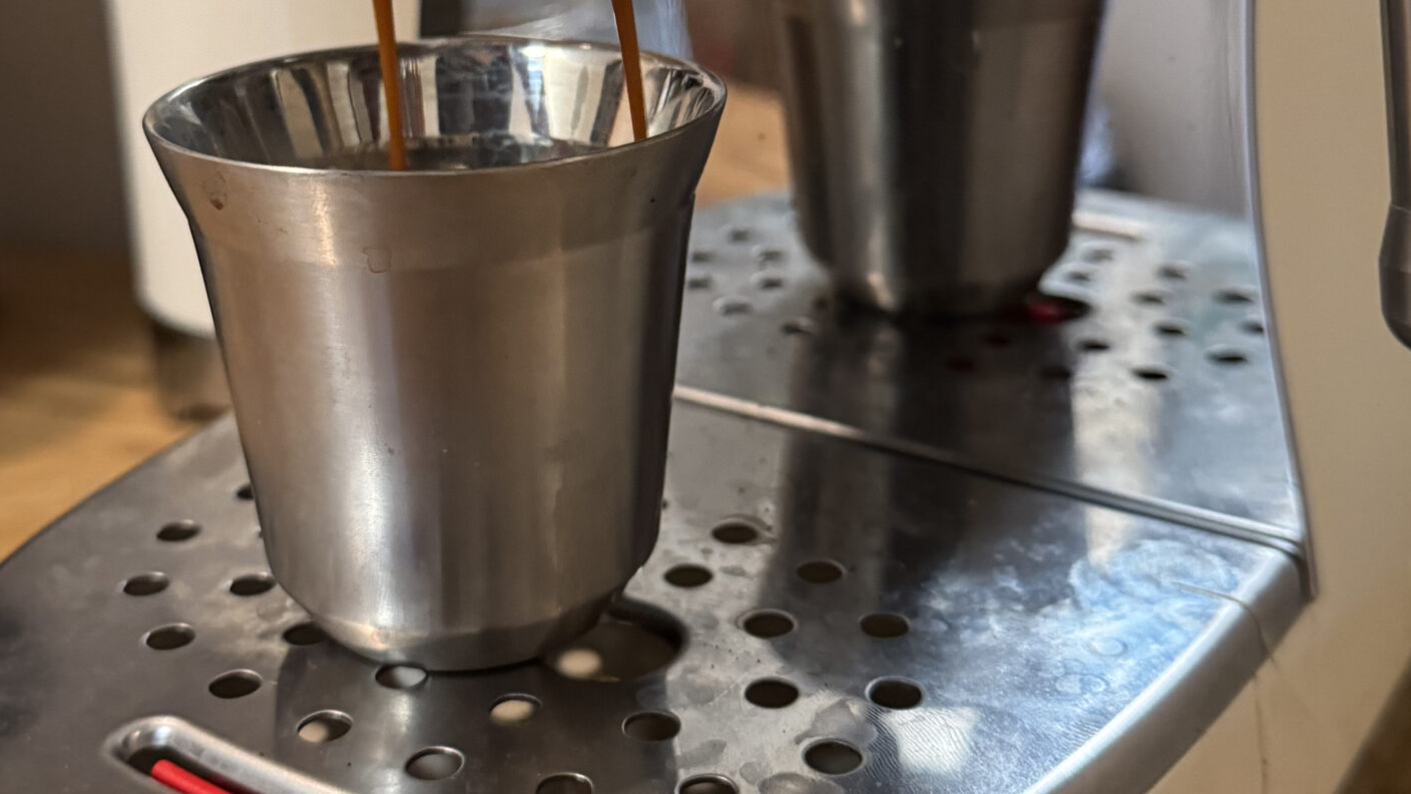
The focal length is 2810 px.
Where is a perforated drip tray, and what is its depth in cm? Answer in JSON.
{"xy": [578, 780], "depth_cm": 29.7}
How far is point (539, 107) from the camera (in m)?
0.339
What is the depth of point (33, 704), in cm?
31.1
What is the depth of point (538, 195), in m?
0.286
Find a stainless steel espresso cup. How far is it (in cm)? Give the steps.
Pixel: (445, 329)
Edge pixels: (419, 46), (481, 663)
Span in the image = √((481 - 419)² + (663 - 46)²) = 620 px
Real span ≈ 6.6 cm
Distance from the camera = focal length · real span / span in the image = 2810 · 6.6 / 620 = 29.9 cm
